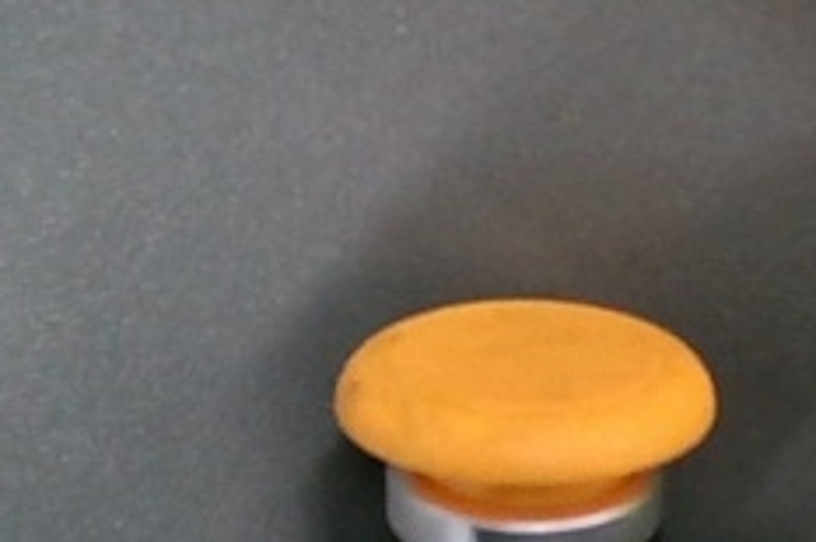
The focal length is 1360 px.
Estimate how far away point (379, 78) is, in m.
0.15
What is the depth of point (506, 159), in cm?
15.3
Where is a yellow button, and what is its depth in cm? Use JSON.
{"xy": [499, 393], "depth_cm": 13.2}
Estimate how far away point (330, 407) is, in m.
0.16
